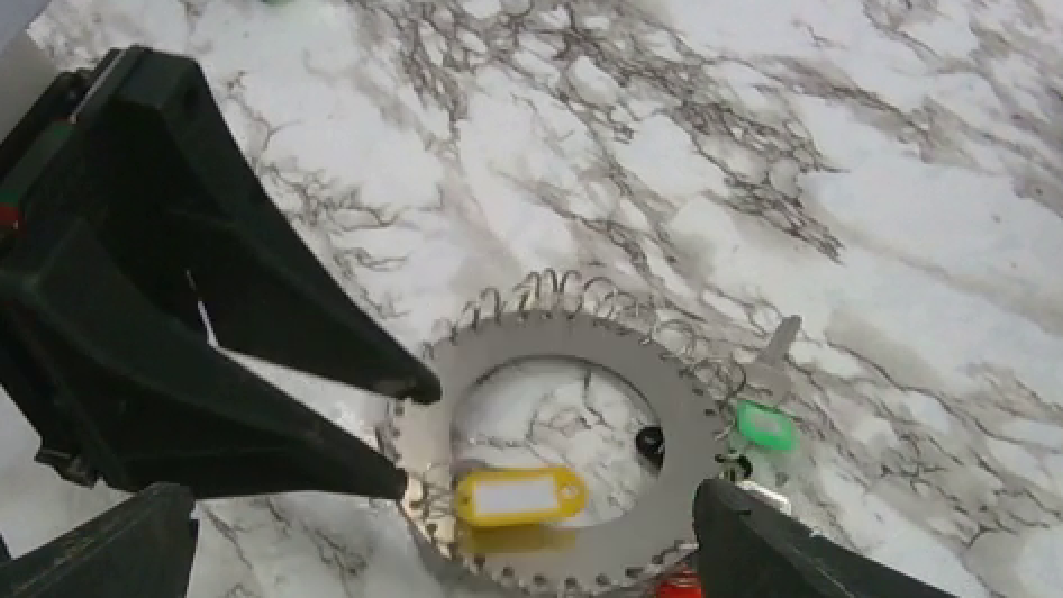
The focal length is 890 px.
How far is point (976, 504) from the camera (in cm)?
35.1
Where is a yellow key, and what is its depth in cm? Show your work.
Location: (495, 495)
Opposite edges: (456, 501), (584, 493)
Span in pixels = √((584 - 456)² + (501 - 493)²) = 128 px
Physical span ≈ 5.1 cm
Depth = focal length × physical span / span in pixels = 890 × 5.1 / 128 = 35.5 cm
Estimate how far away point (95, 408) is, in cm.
22.1
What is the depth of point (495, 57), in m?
0.50
